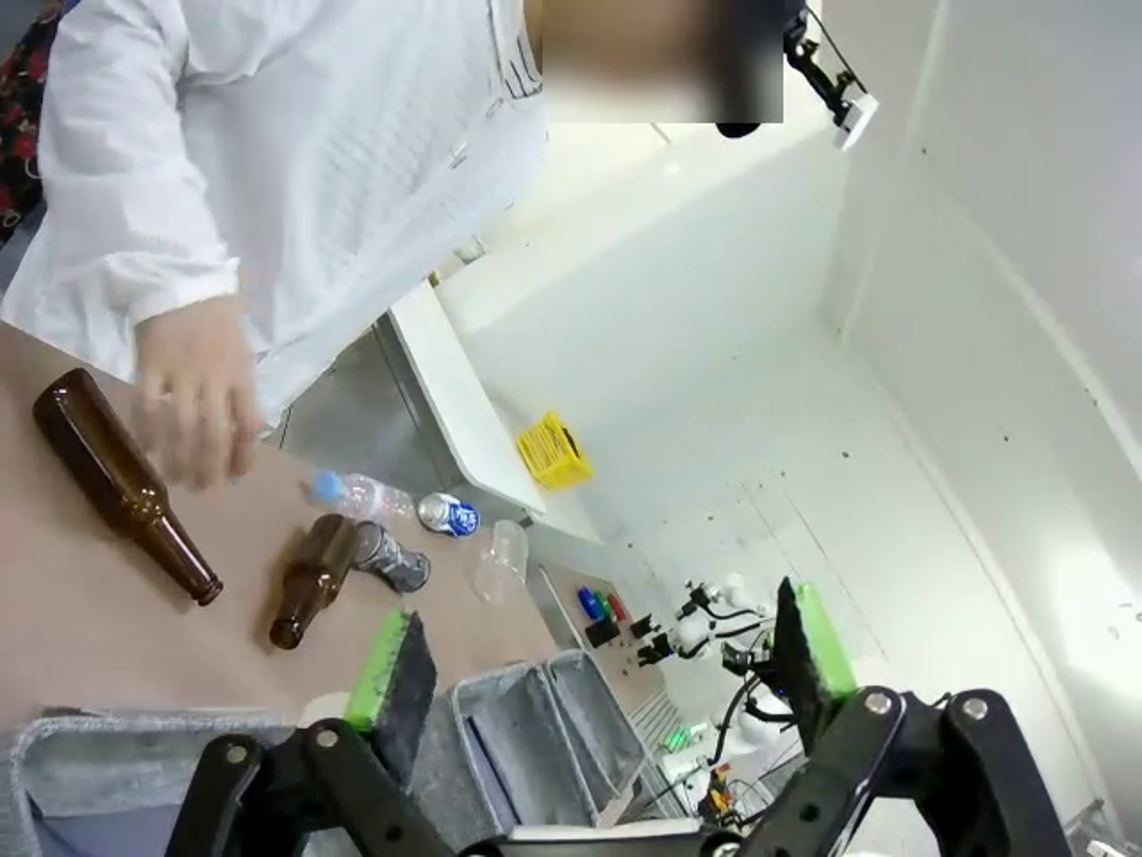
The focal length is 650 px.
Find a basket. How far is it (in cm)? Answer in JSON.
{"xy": [554, 454], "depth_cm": 231.3}
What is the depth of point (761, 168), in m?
2.04
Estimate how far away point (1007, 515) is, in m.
2.70
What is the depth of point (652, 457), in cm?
370.7
